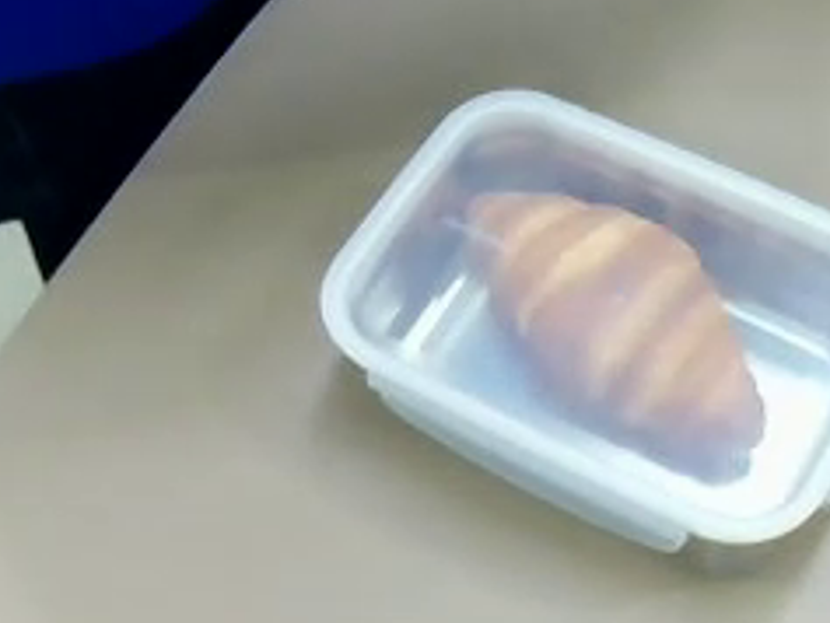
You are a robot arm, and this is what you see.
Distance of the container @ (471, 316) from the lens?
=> 50.7 centimeters.
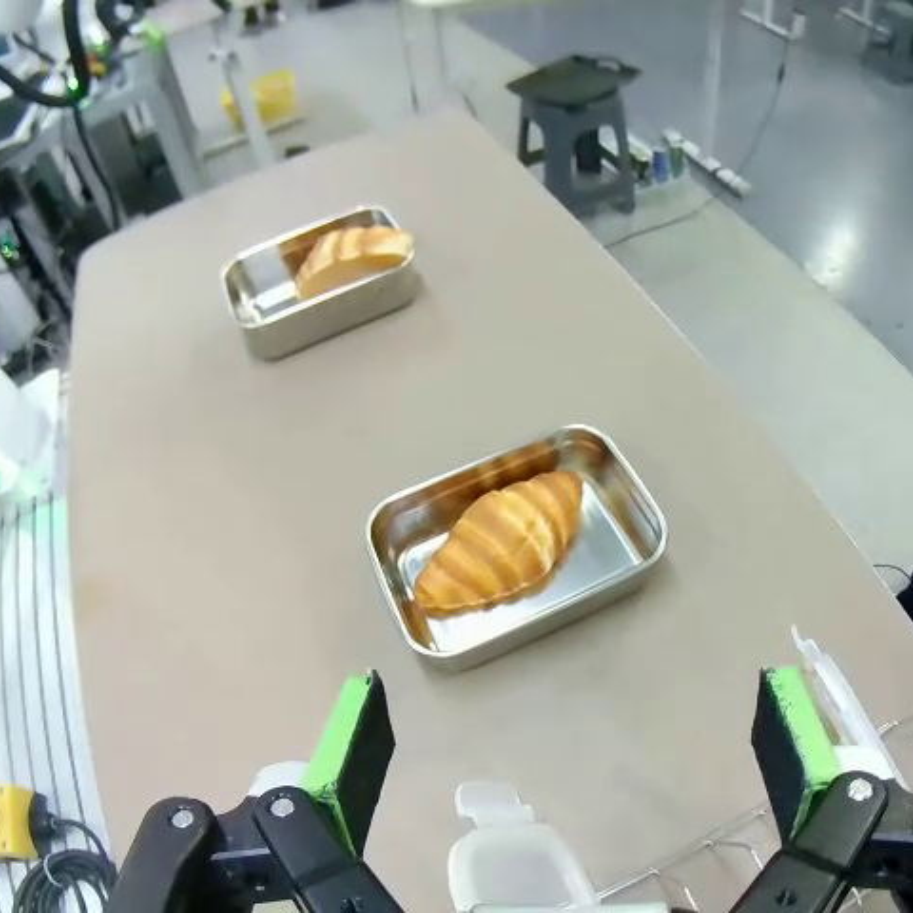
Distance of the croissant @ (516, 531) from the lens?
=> 46.2 centimeters.
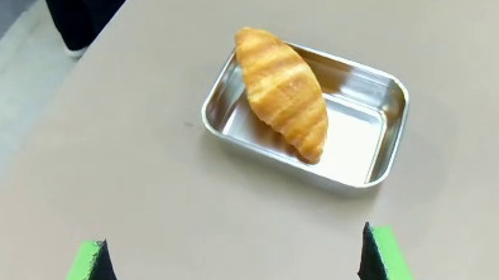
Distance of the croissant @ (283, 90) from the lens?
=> 42.3 centimeters.
